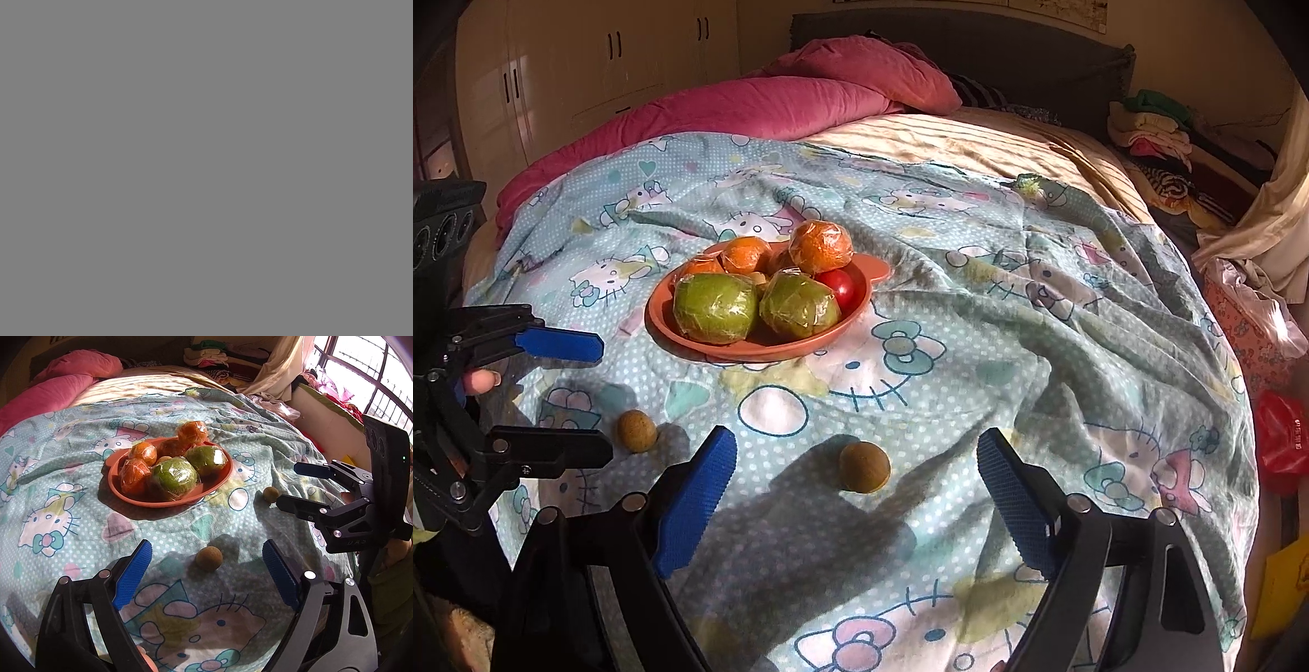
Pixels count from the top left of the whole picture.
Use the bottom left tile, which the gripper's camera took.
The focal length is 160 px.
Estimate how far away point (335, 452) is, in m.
1.060
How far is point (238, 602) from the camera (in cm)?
11.8
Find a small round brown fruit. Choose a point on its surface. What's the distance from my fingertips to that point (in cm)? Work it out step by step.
Where the fingertips would meet: at (205, 543), depth ≈ 13.1 cm
Small round brown fruit: at (208, 558), depth ≈ 13.2 cm
Forward = object depth − fingertip depth = 13.2 − 13.1 = 0.1 cm
Right of the fingertips ≈ 0.3 cm
Down from the fingertips ≈ 1.5 cm
Straight-line distance = √(forward² + right² + down²) = √(0.1² + 0.3² + 1.5²) = 1.5 cm
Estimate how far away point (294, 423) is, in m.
1.354
